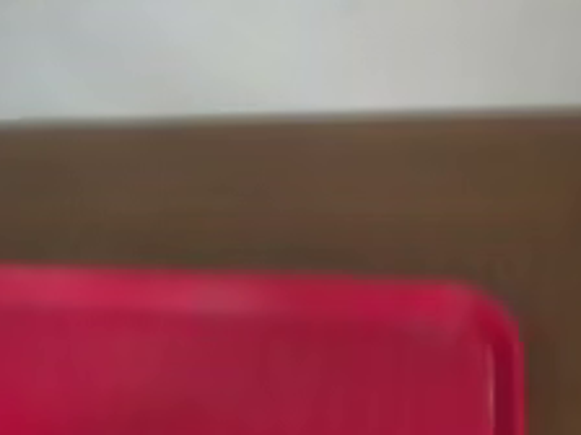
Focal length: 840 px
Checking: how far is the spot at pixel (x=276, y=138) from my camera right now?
67.0 centimetres from the camera.
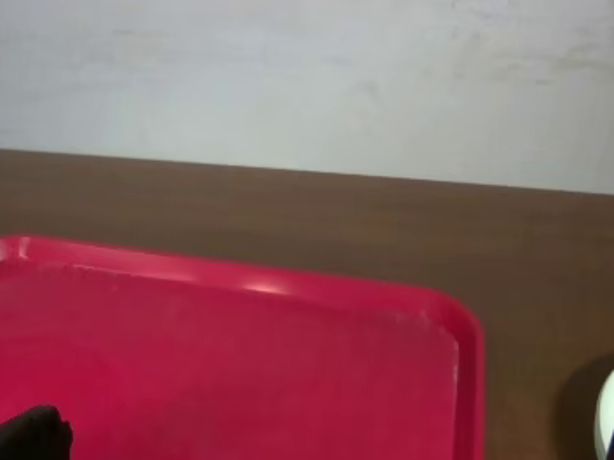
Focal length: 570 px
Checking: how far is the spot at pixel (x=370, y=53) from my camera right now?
57.0 centimetres from the camera.
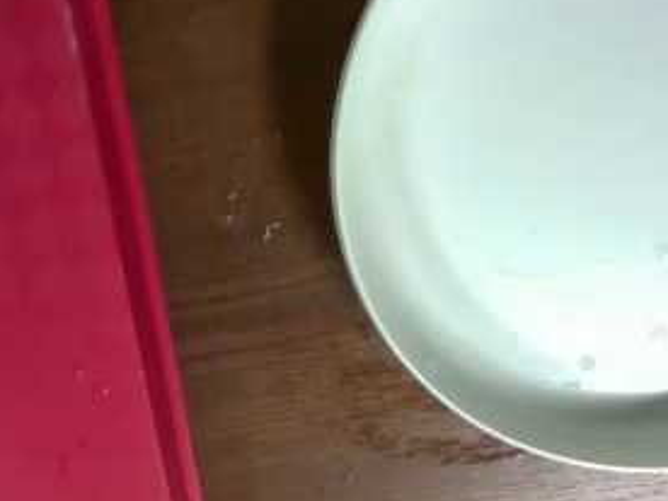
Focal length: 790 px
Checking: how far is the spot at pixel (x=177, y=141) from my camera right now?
24.7 centimetres from the camera.
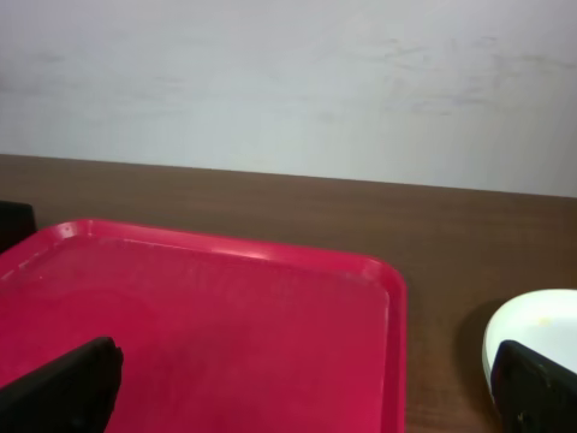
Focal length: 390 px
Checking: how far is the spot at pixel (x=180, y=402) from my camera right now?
27.9 centimetres from the camera.
